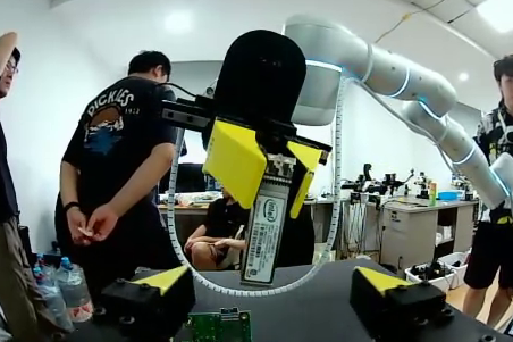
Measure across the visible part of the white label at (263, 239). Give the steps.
Physical size ~ 1.2 cm
Edges: (249, 237), (278, 242)
Size in pixels = sqrt((278 - 249)**2 + (242 - 237)**2) = 29 px
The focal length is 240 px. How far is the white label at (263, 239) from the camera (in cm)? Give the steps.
Distance from the camera = focal length * physical size / size in pixels = 240 * 1.2 / 29 = 9.9 cm
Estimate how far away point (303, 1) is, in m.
1.65
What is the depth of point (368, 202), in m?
2.21
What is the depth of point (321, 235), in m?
2.74
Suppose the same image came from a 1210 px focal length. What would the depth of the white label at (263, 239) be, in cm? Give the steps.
Distance from the camera = focal length * physical size / size in pixels = 1210 * 1.2 / 29 = 50.1 cm
